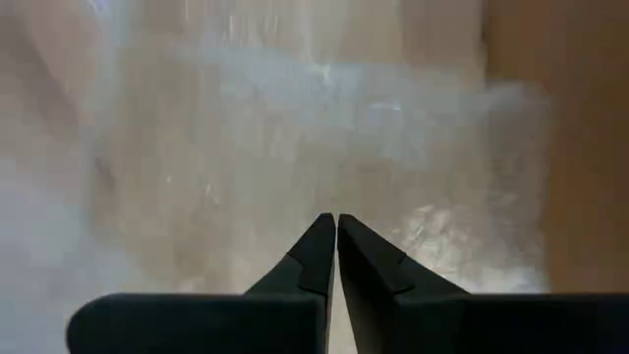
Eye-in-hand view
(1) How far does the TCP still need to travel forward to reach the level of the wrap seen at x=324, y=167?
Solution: 1.2 in
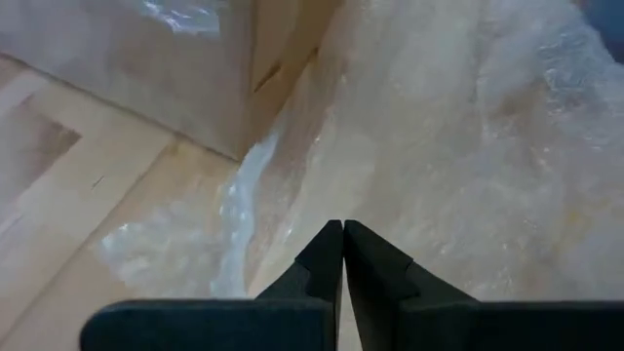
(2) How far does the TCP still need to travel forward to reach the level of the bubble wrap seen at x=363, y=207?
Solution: 4.1 in
